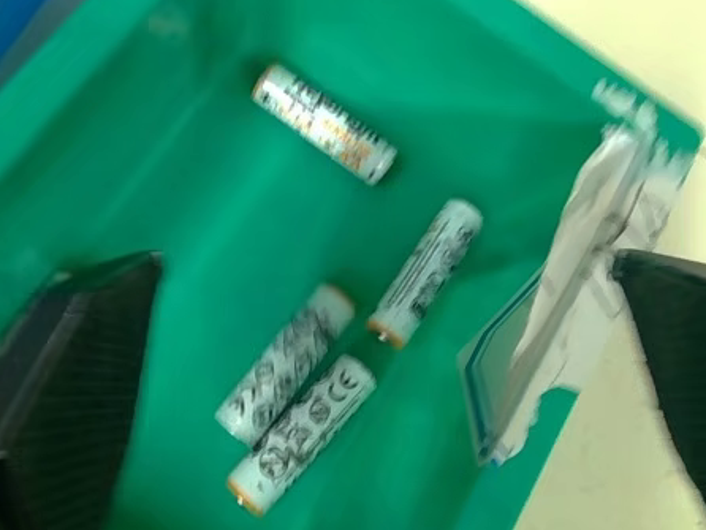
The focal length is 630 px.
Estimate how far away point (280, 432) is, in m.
0.191
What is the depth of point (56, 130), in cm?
12.6
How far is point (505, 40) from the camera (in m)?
0.155
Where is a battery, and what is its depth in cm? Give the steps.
Location: (280, 90)
Endpoints: (260, 77), (387, 169)
Apparent size = √((387 - 260)² + (169 - 77)²) = 157 px
Actual size ≈ 5.3 cm
Depth = focal length × actual size / apparent size = 630 × 5.3 / 157 = 21.3 cm
